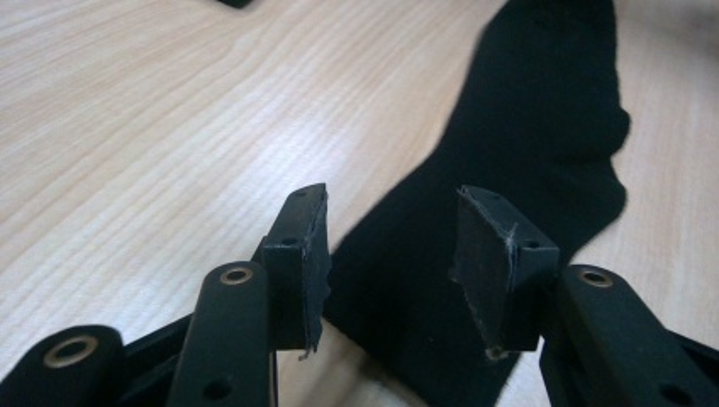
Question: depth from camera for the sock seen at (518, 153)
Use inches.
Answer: 7.1 in.

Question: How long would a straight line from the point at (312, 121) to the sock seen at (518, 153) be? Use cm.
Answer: 10.2 cm.

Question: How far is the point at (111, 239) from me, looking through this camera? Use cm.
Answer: 13.0 cm.

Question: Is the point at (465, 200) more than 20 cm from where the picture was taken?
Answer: No.

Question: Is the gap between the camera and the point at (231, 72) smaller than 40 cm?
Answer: Yes.

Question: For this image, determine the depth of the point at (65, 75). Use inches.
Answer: 6.5 in.

